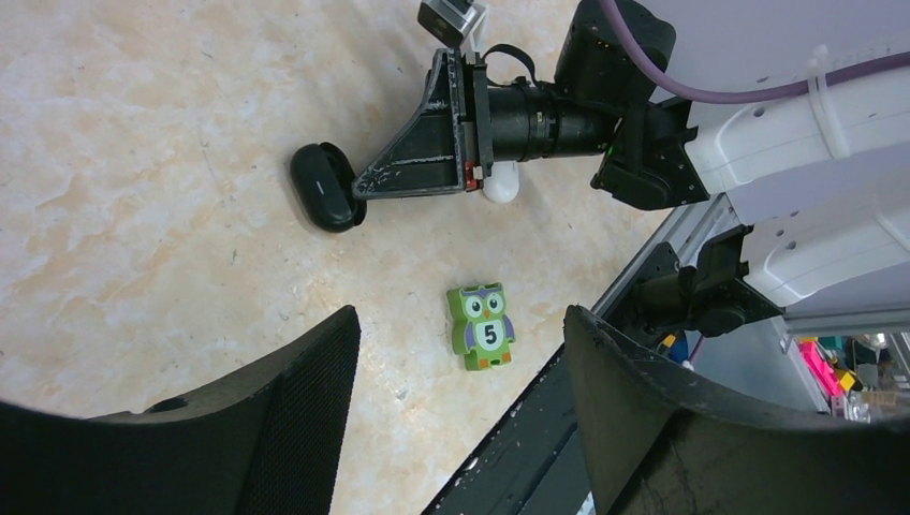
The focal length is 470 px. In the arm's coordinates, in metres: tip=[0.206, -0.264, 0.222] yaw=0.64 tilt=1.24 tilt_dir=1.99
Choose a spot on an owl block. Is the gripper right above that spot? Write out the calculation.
Owl block: pixel (484, 332)
Where the gripper would land: (292, 362)
Gap right in the picture ≈ 0.150 m
Gap up in the picture ≈ 0.032 m
Picture right, in the arm's axes = (cos(yaw), sin(yaw)) = (cos(0.64), sin(0.64)) = (0.802, 0.597)
Picture up, in the arm's axes = (-sin(yaw), cos(yaw)) = (-0.597, 0.802)
Move = gap right × picture right + gap up × picture up = 0.150 × (0.802, 0.597) + 0.032 × (-0.597, 0.802) = (0.101, 0.115) m
Goal = tip + move = (0.206, -0.264) + (0.101, 0.115) = (0.307, -0.149) m
Distance to move = √(0.101² + 0.115²) = 0.153 m
Lined up (within 0.02 m)? 0.153 ≥ 0.02, so no
